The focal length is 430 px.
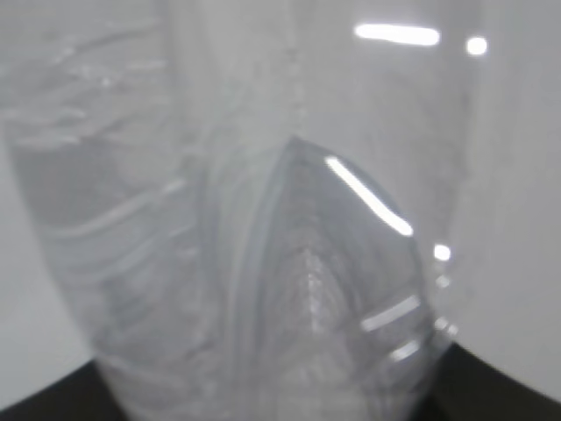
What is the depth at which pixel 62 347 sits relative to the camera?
0.345 meters

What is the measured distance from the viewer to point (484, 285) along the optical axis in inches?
13.17

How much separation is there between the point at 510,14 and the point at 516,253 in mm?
197

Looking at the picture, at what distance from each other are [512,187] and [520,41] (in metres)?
0.122

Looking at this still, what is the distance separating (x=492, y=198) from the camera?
0.346 metres

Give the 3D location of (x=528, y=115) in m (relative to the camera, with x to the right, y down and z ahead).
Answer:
(0.201, -0.065, 0.355)

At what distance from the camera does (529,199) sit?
0.350 m

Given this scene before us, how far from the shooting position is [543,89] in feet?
1.164

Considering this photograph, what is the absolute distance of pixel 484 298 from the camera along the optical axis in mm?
336

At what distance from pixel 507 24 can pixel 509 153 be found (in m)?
0.110

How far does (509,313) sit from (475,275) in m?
0.037

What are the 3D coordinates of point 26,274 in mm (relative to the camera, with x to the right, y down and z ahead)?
(-181, 56, 307)

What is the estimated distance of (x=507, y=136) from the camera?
1.157 ft

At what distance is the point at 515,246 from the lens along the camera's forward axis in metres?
0.342

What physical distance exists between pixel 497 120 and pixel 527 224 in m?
0.087

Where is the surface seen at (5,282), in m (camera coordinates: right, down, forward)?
(-0.183, 0.058, 0.287)

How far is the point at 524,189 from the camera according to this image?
1.153ft
